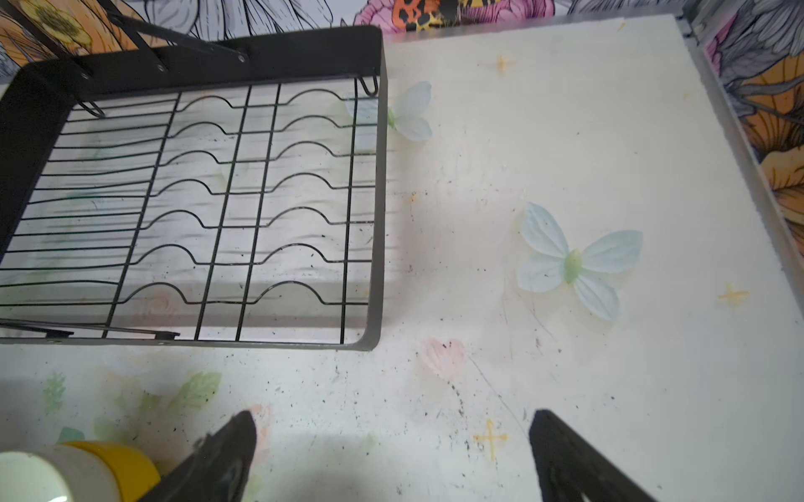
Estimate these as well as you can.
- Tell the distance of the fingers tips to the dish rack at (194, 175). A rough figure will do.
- 34cm
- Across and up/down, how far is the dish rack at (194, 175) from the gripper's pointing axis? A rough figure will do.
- 22cm left and 3cm up
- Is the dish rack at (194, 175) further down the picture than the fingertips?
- no
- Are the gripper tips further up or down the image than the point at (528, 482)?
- up
